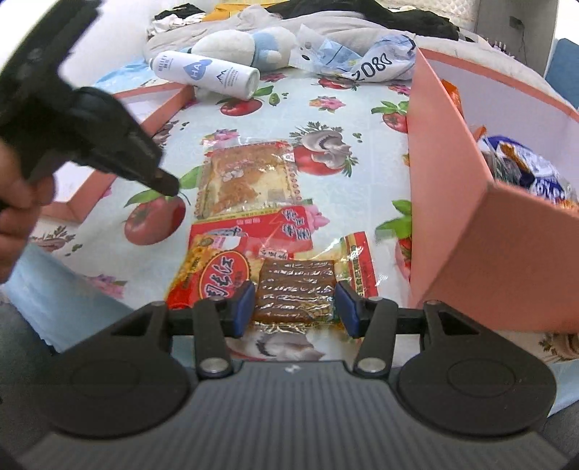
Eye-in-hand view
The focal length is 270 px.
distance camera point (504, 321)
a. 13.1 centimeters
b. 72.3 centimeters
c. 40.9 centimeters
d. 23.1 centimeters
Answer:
a.
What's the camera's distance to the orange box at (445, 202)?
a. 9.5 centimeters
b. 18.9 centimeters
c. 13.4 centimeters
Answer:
c.
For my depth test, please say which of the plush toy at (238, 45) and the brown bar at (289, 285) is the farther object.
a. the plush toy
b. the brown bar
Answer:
a.
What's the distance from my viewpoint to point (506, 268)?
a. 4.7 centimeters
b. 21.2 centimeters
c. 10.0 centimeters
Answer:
c.
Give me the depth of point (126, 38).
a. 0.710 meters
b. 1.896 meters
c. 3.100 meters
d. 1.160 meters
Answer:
d.
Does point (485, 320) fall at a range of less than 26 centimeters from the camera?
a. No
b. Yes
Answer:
b.
